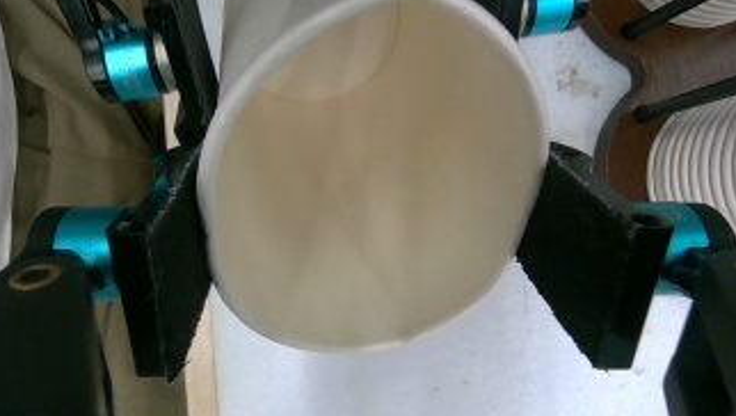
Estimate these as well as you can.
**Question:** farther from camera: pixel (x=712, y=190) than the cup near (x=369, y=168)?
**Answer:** Yes.

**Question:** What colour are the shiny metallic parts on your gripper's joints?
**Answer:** They are a bright turquoise blue.

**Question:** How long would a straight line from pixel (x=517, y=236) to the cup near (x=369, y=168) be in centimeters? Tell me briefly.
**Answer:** I'd say 5.4 centimetres.

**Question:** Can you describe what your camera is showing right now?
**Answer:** My gripper's black pads are on either side of a white cup seen from its open end, with a white surface below, tan cloth on the left, and a brown rack with black rods and white ridged stacks on the right.

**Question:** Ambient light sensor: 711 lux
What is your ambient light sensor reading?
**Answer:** 711 lux

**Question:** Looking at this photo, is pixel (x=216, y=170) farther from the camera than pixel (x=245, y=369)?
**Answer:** No.

